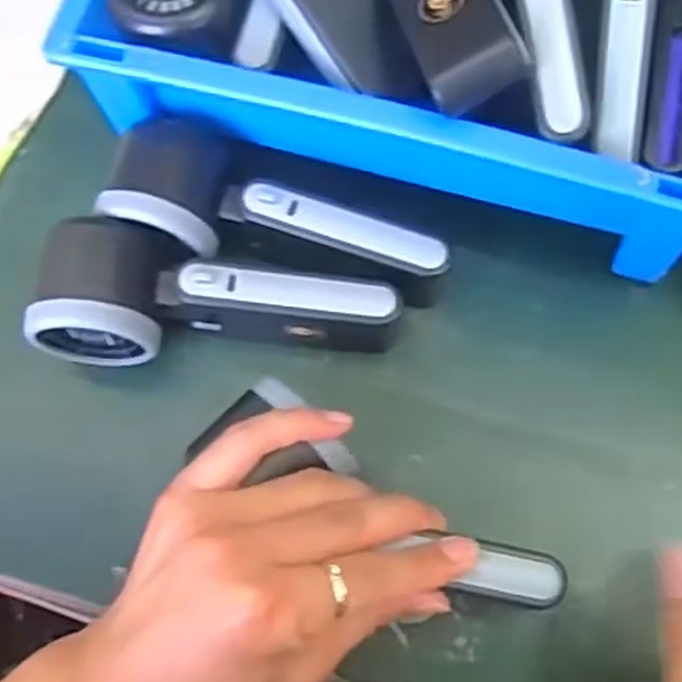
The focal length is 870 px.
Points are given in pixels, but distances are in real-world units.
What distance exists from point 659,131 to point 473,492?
184mm

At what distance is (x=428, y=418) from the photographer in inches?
16.56

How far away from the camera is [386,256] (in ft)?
1.324

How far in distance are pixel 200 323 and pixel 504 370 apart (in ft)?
0.494

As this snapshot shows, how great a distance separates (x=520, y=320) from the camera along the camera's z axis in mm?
430

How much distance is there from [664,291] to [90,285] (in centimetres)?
27.4

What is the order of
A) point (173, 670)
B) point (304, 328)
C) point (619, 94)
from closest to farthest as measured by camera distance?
point (173, 670)
point (619, 94)
point (304, 328)

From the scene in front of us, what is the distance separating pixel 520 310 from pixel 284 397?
138 millimetres

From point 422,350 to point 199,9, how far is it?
187 millimetres

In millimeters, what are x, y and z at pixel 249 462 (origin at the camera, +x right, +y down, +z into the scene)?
(-35, 48, 342)

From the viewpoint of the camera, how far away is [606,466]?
398 millimetres

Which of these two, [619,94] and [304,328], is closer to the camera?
[619,94]

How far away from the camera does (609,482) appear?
39.5cm

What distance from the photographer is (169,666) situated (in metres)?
0.312

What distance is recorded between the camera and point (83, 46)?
394mm

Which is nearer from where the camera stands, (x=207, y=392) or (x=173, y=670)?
(x=173, y=670)

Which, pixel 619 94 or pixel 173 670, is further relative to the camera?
pixel 619 94

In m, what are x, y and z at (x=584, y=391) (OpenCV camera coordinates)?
(0.118, 0.025, 0.412)

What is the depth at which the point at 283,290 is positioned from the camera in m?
0.396

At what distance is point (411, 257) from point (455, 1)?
110mm

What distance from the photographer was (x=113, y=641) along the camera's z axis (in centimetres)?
32.6

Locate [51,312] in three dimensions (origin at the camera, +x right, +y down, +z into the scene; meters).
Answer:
(-0.128, -0.012, 0.401)

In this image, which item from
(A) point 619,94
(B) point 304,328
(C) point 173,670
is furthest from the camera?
(B) point 304,328
